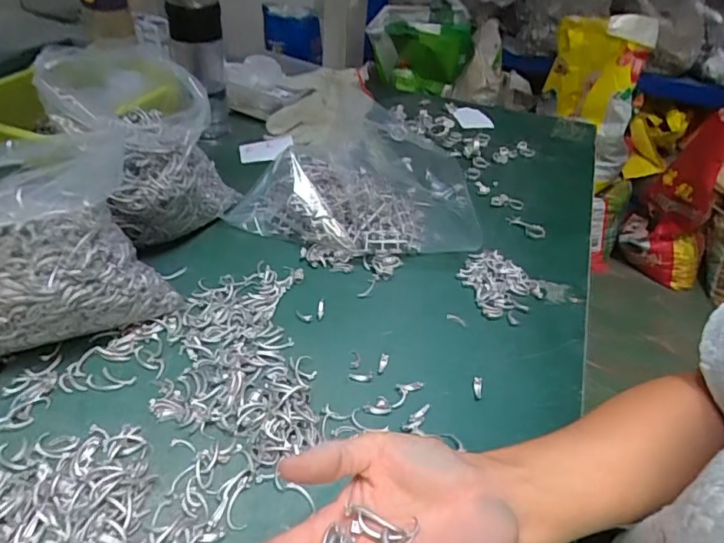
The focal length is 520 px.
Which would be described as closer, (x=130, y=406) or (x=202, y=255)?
(x=130, y=406)

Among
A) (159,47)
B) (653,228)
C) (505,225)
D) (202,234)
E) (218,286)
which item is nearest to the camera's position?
(218,286)

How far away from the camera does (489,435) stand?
410mm

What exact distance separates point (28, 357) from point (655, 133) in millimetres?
1901

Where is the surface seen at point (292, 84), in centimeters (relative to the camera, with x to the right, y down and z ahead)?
(-10.5, -28.4, 79.3)

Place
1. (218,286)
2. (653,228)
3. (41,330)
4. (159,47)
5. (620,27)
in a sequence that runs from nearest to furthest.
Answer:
1. (41,330)
2. (218,286)
3. (159,47)
4. (620,27)
5. (653,228)

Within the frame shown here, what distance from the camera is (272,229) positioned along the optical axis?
593 mm

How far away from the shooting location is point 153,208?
19.44 inches

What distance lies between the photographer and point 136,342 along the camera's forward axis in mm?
454

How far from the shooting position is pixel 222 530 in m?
0.336

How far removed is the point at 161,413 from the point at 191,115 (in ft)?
0.909

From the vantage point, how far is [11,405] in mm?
396

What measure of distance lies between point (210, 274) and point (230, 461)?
213mm

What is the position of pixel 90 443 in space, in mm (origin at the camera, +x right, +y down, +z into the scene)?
(-195, 124, 376)

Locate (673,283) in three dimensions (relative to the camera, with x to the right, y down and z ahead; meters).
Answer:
(1.066, 0.041, 1.786)

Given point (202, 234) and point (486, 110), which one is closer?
point (202, 234)

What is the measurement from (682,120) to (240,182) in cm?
163.2

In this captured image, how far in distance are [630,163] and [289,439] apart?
175.3cm

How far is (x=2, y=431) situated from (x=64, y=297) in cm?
10.6

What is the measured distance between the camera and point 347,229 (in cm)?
56.6

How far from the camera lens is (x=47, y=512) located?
13.16 inches

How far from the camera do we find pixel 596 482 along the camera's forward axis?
0.287m

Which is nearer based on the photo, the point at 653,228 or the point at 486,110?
the point at 486,110
